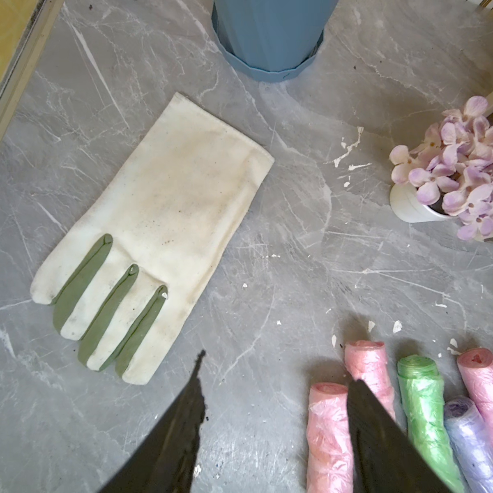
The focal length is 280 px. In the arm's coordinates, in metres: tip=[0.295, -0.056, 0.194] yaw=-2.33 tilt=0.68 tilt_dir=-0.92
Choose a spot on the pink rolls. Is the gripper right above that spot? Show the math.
Pink rolls: at (328, 426)
Going straight down, the gripper lands at: (248, 333)
Gap right in the image ≈ 0.070 m
Gap up in the image ≈ -0.072 m
Image right, in the arm's axes = (cos(yaw), sin(yaw)) = (cos(-2.33), sin(-2.33)) = (-0.688, -0.725)
Image up, in the arm's axes = (-sin(yaw), cos(yaw)) = (0.725, -0.688)
Move = gap right × image right + gap up × image up = 0.070 × (-0.688, -0.725) + (-0.072) × (0.725, -0.688) = (-0.100, -0.001) m
Target = tip + move = (0.295, -0.056) + (-0.100, -0.001) = (0.195, -0.057) m
Distance to move = √((-0.100)² + (-0.001)²) = 0.100 m
Lined up (within 0.02 m)? 0.100 ≥ 0.02, so no
